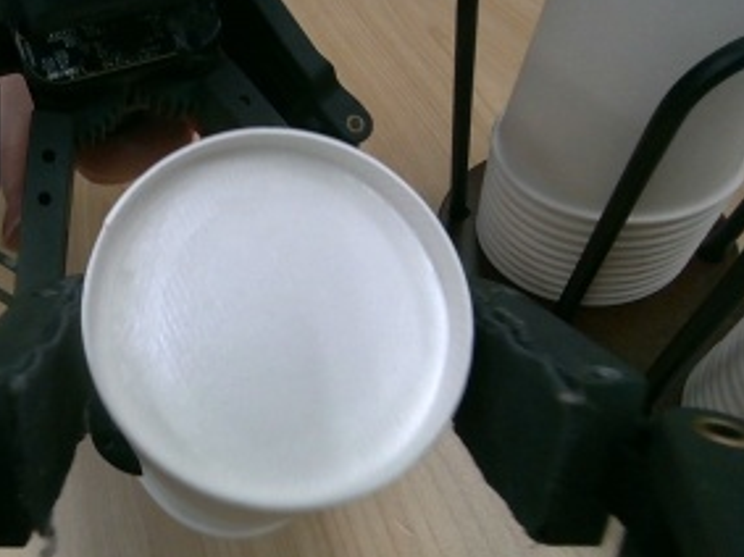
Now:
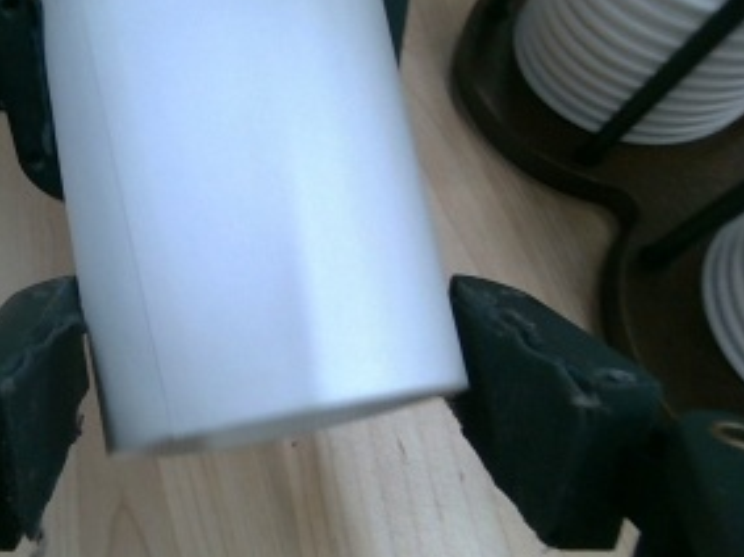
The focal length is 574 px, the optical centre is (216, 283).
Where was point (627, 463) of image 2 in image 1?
on the gripper
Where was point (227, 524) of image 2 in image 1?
out of view
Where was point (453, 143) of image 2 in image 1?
hidden
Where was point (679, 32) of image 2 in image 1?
[585, 235]
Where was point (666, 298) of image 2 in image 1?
hidden
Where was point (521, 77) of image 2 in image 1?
[490, 263]
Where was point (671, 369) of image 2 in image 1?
hidden
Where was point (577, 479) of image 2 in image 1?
on the gripper
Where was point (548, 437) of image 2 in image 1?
on the gripper
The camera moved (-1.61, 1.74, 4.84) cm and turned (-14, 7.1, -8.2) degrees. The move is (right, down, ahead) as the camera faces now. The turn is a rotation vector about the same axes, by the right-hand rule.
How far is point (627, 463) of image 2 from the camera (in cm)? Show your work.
Match in image 1: it moves with the camera, so can't triangulate
Depth ≈ 6.6 cm
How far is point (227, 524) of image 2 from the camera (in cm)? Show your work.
Match in image 1: out of view, so can't triangulate
Depth ≈ 15.6 cm
